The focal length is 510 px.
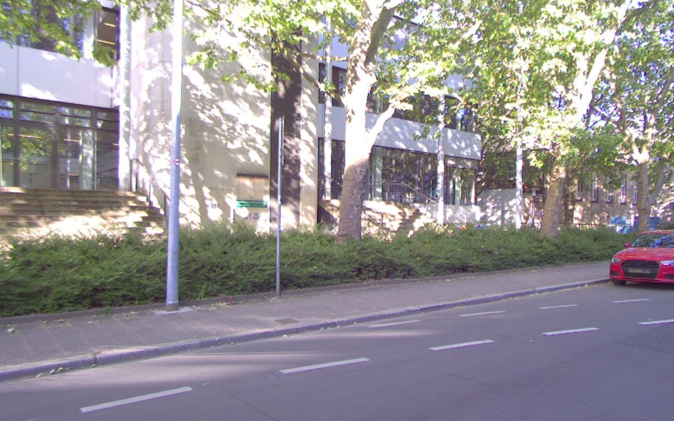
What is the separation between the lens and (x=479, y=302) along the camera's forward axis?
9.92 metres

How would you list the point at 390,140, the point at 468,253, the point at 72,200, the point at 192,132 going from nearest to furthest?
1. the point at 468,253
2. the point at 72,200
3. the point at 192,132
4. the point at 390,140

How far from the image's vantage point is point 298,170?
19412mm

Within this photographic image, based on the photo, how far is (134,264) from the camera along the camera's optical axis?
832 cm

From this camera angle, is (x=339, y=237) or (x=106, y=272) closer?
(x=106, y=272)

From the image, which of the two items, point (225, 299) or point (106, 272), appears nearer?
point (106, 272)

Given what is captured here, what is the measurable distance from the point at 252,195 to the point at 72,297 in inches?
429

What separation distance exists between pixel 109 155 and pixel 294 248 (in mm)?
14661

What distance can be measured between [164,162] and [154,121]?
4.45 ft

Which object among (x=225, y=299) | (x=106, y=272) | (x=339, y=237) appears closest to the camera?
(x=106, y=272)

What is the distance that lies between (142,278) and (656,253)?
1155cm

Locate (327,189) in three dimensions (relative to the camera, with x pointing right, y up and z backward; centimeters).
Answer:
(-41, 88, -2151)

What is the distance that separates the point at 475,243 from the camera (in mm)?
14502

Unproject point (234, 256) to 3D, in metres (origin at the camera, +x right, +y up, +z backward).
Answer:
(-1.93, -0.84, -9.63)

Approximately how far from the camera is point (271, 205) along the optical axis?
1869cm

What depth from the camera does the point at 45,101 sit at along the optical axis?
18.7 m

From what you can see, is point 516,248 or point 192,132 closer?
point 516,248

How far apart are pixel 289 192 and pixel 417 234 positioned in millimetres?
6381

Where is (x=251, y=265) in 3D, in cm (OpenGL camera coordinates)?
(-160, -100, -954)

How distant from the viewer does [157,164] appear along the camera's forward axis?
16.7 meters

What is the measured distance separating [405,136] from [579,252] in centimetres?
1474

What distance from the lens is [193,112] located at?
55.3 feet

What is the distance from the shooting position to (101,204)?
585 inches
